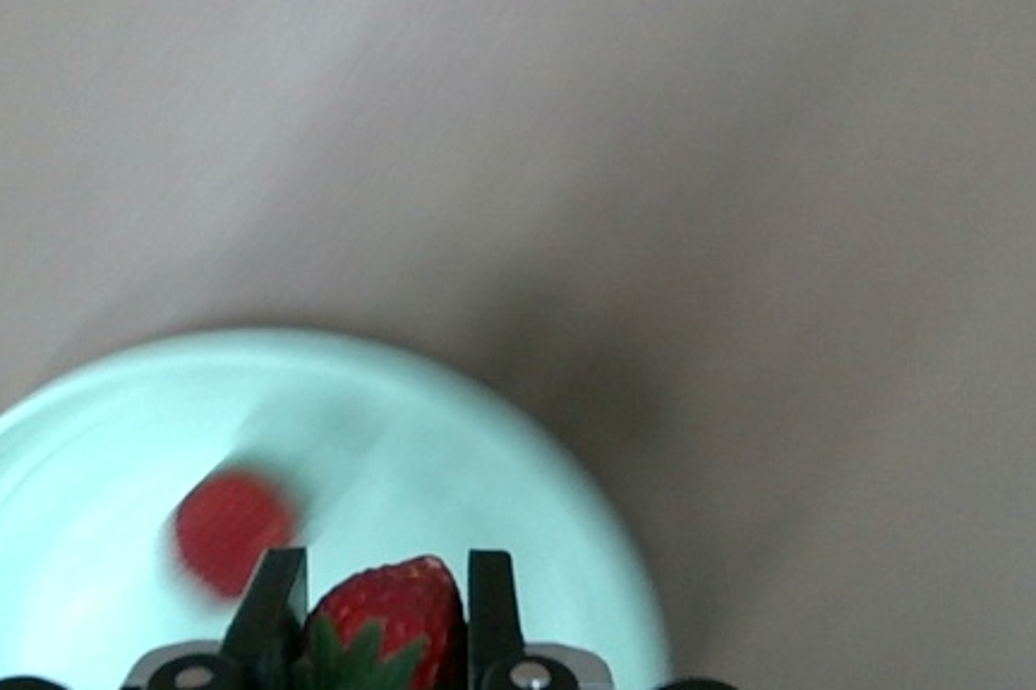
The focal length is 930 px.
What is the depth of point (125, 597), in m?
0.241
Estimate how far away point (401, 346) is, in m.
0.241
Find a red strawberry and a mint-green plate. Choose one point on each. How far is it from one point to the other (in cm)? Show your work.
Red strawberry: at (233, 516), depth ≈ 21.7 cm
Mint-green plate: at (27, 564), depth ≈ 23.6 cm
Offset in the image plane ≈ 6.0 cm
Depth offset = 23.6 - 21.7 = 1.9 cm
Total distance = √(offset in the image plane² + depth offset²) = √(6.0² + 1.9²) = 6.3 cm
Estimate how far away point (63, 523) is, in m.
0.236
